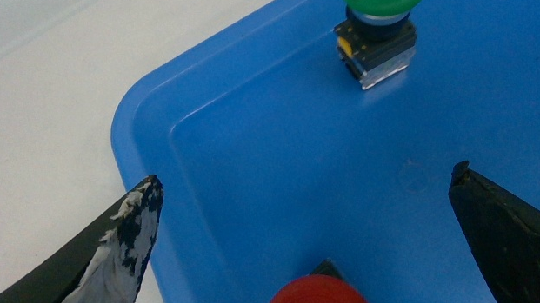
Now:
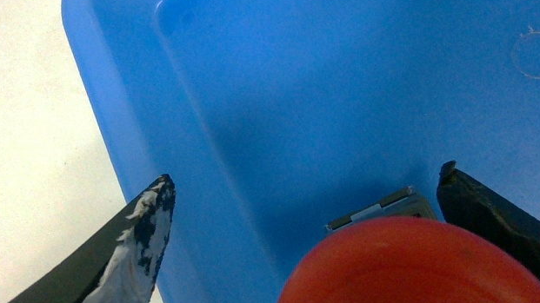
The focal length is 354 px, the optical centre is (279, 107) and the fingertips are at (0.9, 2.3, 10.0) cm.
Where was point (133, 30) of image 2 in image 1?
[156, 145]
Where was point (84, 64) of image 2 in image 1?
[122, 166]
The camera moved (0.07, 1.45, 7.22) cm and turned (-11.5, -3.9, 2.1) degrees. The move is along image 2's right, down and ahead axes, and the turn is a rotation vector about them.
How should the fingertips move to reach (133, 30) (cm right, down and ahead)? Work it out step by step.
Match in image 1: (156, 145)
Lens distortion: small
Corrected for the turn = (156, 145) rotated by (11.5, 3.9, -2.1) degrees = (183, 78)
Parallax in x = 183 − 133 = 50 px
Pixels from centre = 183 − 279 = -96 px
Depth = (focal length × move right − pixels from centre × move ahead) ÷ parallax = (354 × 0.07 − (-96) × 7.22) ÷ 50 = (24.78 − (-693.12)) ÷ 50 = 717.9 ÷ 50 = 14.4 cm
Right of the camera = (x − centre x) × depth ÷ focal length = (133 − 279) × 14.4 ÷ 354 = -5.9 cm
Down from the camera = (y − centre y) × depth ÷ focal length = (30 − 107) × 14.4 ÷ 354 = -3.1 cm
From the fingertips = (right, down, depth) − fingertips = (-5.9, -3.1, 14.4) − (0.9, 2.3, 10.0) = (-6.8, -5.4, 4.4) cm
Would the fingertips close on that exact spot? no
